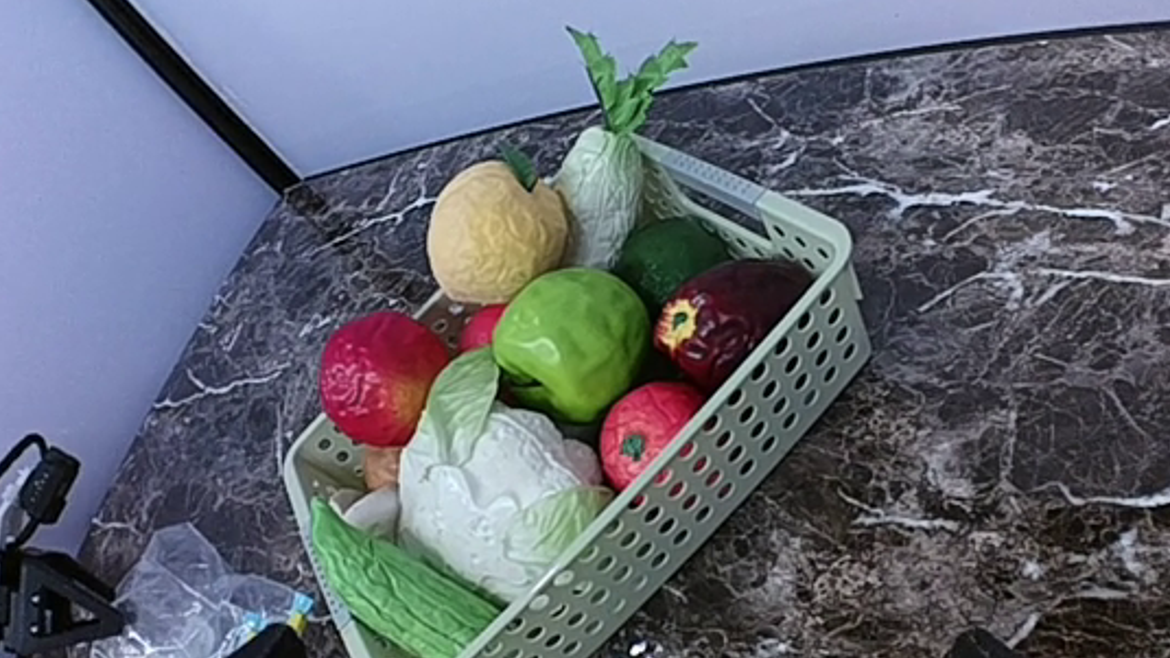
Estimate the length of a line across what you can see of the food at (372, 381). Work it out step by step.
Actual span ~ 7.1 cm
Edge pixels: (346, 434), (406, 315)
Span in the image = sqrt((406 - 346)**2 + (434 - 315)**2) = 133 px
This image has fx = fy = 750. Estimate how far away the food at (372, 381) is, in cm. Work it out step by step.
Distance = focal length * actual span / span in the image = 750 * 7.1 / 133 = 40.0 cm
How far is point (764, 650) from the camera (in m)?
0.304
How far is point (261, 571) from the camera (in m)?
0.501
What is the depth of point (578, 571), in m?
0.296
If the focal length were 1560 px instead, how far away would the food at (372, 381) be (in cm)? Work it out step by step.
Distance = focal length * actual span / span in the image = 1560 * 7.1 / 133 = 83.3 cm
